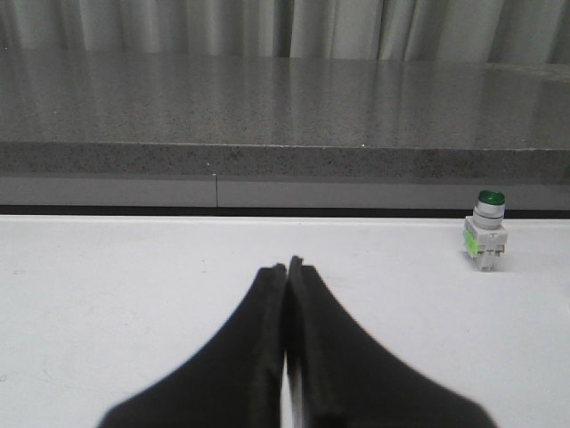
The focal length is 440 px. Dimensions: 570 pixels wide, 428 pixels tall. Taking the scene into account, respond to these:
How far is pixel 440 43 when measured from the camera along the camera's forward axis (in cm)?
110.4

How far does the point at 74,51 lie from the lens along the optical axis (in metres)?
1.053

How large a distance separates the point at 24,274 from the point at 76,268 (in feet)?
0.156

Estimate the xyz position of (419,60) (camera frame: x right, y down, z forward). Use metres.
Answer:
(0.331, -0.330, 1.085)

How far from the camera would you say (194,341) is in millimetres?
363

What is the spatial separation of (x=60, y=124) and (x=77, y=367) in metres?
0.336

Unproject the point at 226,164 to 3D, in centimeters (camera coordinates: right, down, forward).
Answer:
(-7.0, -3.5, 51.7)

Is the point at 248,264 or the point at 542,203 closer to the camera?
the point at 248,264

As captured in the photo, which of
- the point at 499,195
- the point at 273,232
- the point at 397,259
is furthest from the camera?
the point at 273,232

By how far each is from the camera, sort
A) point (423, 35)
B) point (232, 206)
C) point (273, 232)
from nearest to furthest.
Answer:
point (273, 232)
point (232, 206)
point (423, 35)

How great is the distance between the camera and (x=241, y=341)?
7.9 cm

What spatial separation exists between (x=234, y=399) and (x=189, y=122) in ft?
1.792

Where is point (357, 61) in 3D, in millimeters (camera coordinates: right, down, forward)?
(173, -320, 1055)

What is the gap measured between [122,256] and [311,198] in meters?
0.231

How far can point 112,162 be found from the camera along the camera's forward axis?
512 millimetres

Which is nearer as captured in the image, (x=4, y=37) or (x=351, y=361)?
(x=351, y=361)

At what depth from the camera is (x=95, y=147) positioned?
50.3cm

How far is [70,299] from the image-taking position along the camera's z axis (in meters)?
0.407

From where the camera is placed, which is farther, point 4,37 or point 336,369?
point 4,37

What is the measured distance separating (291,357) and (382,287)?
1.155ft

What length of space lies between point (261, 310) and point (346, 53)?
3.397 feet

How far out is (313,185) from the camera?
1.779 ft

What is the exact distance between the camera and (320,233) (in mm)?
523
